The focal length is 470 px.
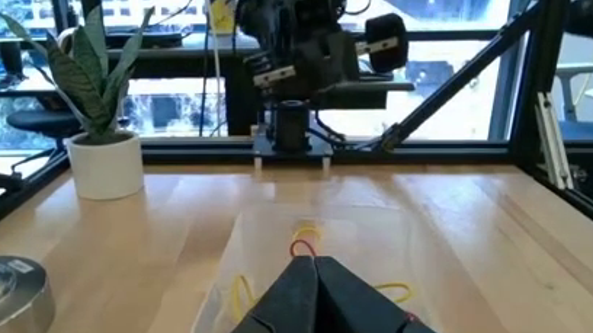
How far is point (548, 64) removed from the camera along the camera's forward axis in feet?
2.39

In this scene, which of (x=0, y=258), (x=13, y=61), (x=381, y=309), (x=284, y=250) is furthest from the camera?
(x=13, y=61)

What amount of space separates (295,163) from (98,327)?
452 millimetres

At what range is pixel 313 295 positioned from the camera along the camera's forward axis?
0.08m

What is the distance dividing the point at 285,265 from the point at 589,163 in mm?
574

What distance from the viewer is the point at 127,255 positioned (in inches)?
18.66

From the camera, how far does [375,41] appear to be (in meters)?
0.57

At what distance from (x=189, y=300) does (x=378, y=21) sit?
1.225ft

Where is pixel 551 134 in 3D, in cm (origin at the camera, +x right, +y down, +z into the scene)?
(36.7, -4.5, 71.2)

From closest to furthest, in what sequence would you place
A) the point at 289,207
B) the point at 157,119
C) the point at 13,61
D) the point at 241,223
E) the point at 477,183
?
the point at 241,223 < the point at 289,207 < the point at 477,183 < the point at 13,61 < the point at 157,119

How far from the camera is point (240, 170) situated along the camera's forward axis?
0.74 meters

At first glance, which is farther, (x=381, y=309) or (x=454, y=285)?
(x=454, y=285)

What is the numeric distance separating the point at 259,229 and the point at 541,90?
1.602ft

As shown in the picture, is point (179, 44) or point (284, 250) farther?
point (179, 44)

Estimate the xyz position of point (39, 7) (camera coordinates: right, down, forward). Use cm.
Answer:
(-142.2, -87.7, 254.3)

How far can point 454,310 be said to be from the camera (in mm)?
398

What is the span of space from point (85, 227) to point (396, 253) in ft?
1.17

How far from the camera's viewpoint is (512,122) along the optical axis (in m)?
0.78

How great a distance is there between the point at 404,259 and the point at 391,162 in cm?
31.7

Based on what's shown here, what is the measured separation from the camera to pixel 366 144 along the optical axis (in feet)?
2.60

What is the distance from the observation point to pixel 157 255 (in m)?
0.48

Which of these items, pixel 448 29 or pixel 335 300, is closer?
pixel 335 300

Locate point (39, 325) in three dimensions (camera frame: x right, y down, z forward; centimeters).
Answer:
(-20.1, 12.4, 34.5)
